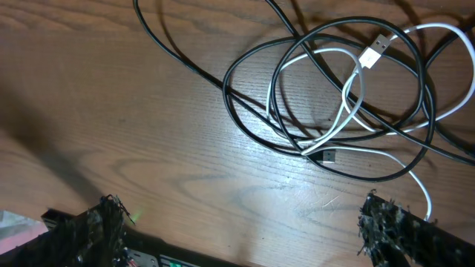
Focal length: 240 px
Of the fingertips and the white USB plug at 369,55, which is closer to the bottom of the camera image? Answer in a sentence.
The fingertips are closer to the bottom edge than the white USB plug at 369,55.

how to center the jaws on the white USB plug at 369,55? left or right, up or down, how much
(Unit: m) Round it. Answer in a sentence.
It needs 0.11 meters to the right and 0.05 meters up.

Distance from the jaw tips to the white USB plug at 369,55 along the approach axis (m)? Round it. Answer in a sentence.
It's 0.14 meters.

